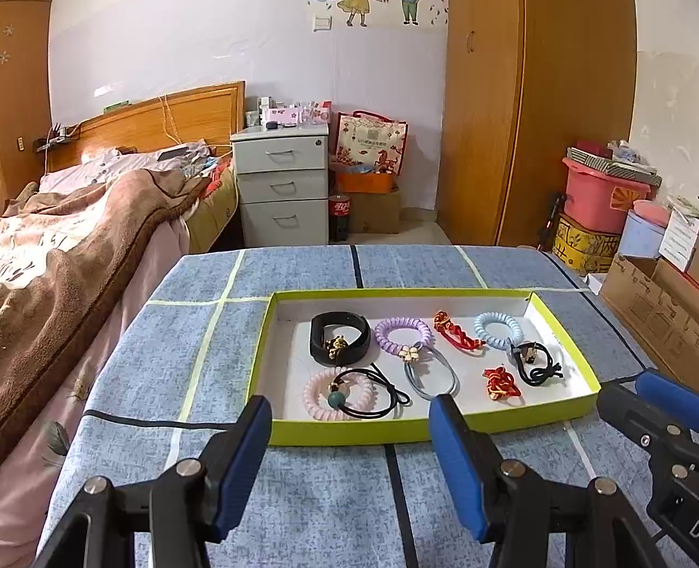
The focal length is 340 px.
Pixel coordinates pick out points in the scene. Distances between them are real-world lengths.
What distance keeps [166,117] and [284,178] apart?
2.790 feet

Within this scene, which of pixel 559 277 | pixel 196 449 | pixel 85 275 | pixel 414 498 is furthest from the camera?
pixel 85 275

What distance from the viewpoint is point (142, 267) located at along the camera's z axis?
2.034ft

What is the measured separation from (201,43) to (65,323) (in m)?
1.678

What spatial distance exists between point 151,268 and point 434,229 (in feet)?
4.937

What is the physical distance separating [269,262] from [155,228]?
1.513 feet

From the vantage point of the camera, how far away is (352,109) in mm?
1589

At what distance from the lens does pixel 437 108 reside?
5.212ft

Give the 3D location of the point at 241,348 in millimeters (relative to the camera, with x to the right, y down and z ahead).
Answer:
(-99, 58, 291)

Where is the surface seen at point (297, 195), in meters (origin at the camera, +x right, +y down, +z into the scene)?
(-0.215, -0.374, 1.360)

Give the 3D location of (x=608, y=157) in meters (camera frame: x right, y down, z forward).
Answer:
(0.851, -0.446, 0.811)

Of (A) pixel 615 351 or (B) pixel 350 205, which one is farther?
(B) pixel 350 205

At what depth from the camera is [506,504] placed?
0.060m

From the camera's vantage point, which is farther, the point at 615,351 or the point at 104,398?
the point at 615,351

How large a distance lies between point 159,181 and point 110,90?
3.492 ft

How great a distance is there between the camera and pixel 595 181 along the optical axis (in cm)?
80.8

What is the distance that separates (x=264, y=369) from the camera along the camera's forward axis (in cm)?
25.9

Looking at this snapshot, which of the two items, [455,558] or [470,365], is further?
[470,365]

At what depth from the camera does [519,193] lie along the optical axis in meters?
1.025

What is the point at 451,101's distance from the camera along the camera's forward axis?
1.441 meters

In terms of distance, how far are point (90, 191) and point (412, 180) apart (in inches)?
63.54

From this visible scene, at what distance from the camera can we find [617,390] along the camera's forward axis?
108 mm

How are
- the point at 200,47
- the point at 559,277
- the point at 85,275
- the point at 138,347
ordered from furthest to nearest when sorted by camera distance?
the point at 200,47 → the point at 85,275 → the point at 559,277 → the point at 138,347
